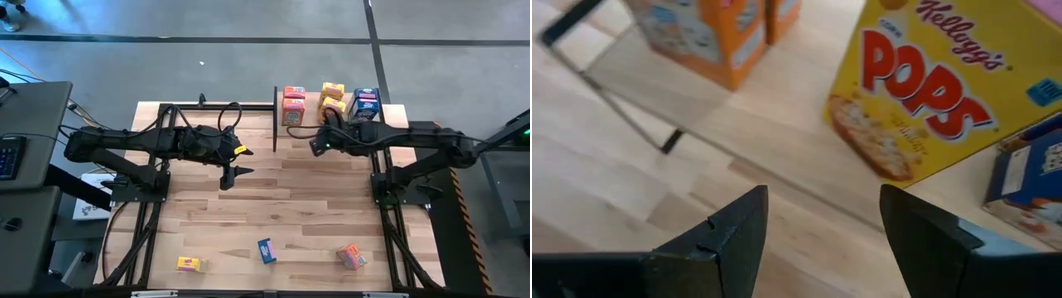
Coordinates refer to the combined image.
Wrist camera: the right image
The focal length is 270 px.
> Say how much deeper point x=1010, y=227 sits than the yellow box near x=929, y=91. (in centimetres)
6.5 cm
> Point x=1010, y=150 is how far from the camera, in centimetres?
17.9 cm
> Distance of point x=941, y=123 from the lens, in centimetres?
11.2 cm
